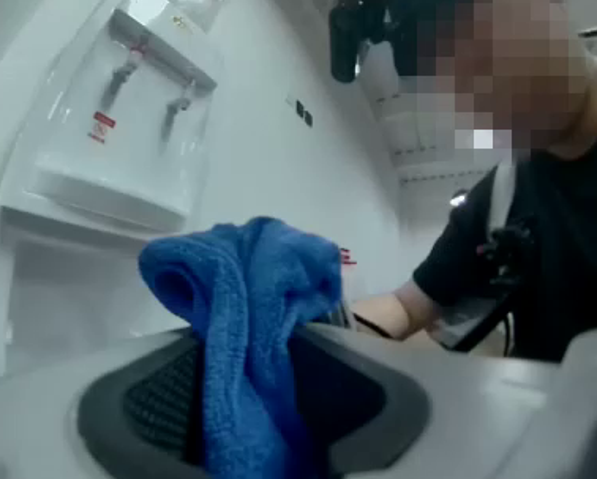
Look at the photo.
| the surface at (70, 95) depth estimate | 184 millimetres |
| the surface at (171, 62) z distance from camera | 322 millimetres |
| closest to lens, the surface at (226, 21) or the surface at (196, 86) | the surface at (196, 86) |
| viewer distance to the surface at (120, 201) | 245 millimetres |
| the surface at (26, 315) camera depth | 179 millimetres |
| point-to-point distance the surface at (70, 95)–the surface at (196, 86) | 254 millimetres |
